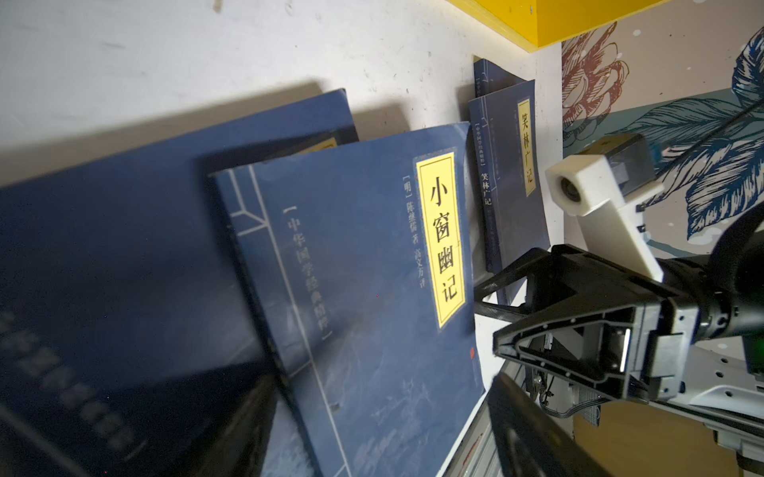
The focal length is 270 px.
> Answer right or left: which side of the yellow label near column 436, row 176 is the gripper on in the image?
left
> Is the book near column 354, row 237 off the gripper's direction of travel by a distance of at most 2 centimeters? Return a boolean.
false
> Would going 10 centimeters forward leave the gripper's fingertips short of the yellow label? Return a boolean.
false
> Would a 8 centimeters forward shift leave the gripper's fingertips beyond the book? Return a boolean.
true
